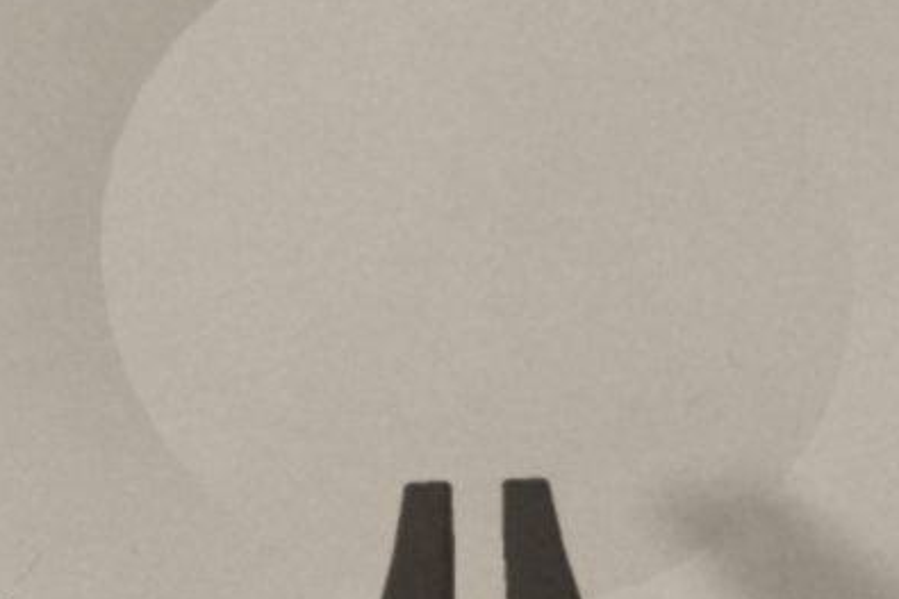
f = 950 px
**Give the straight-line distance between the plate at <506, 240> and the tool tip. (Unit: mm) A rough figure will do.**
roughly 43 mm

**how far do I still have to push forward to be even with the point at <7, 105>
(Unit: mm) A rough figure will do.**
roughly 46 mm

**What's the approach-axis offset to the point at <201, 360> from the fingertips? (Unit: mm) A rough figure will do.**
roughly 41 mm

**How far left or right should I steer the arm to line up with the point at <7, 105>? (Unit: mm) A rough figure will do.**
left 67 mm

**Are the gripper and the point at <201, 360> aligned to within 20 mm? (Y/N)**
N

